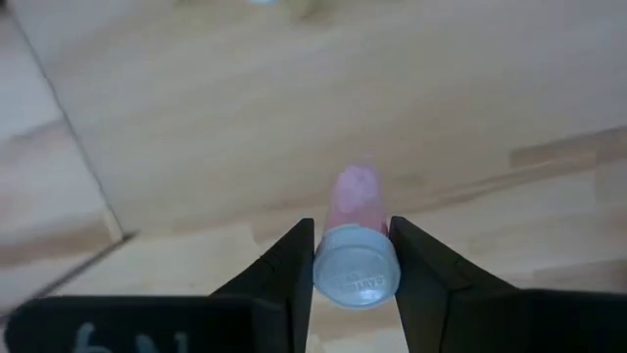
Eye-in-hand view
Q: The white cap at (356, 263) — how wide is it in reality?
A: Around 2.3 cm.
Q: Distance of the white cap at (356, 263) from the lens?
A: Around 8.6 cm.
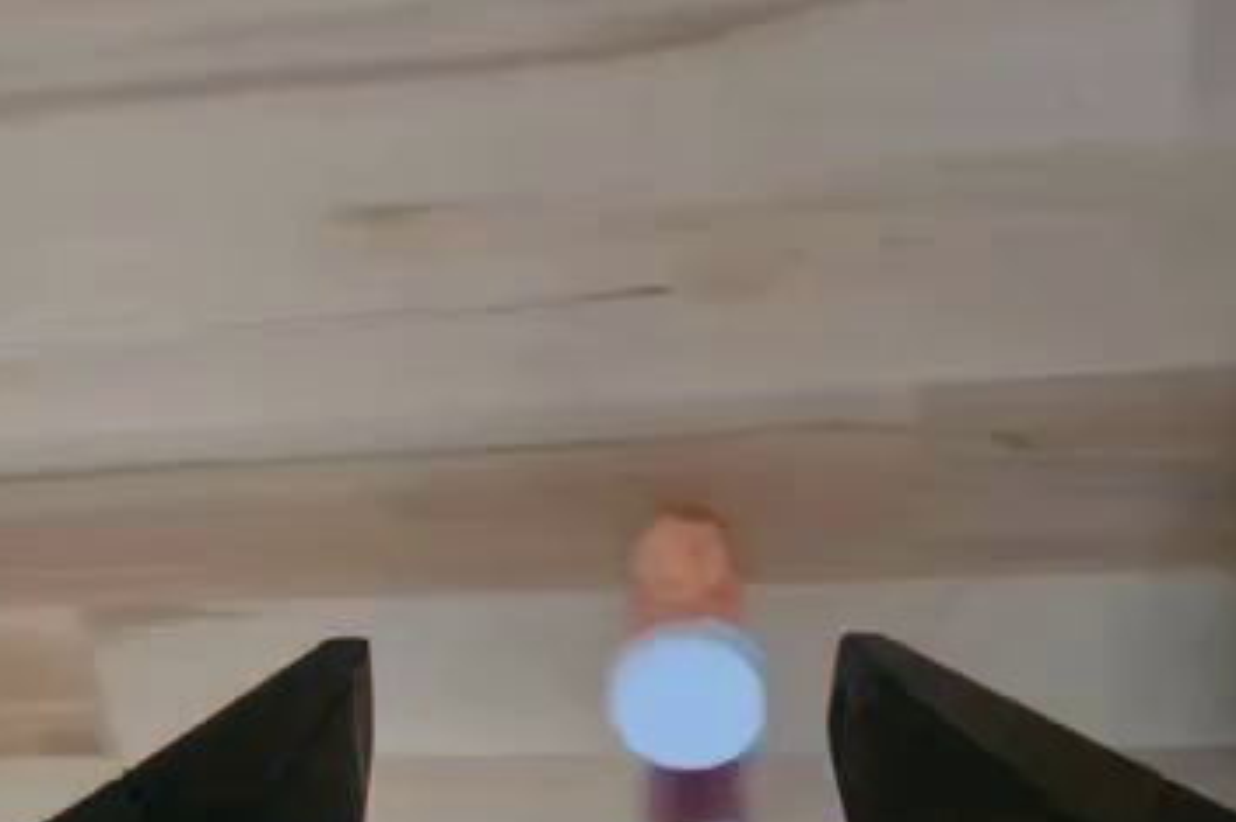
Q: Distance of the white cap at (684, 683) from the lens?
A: Around 19.4 cm.
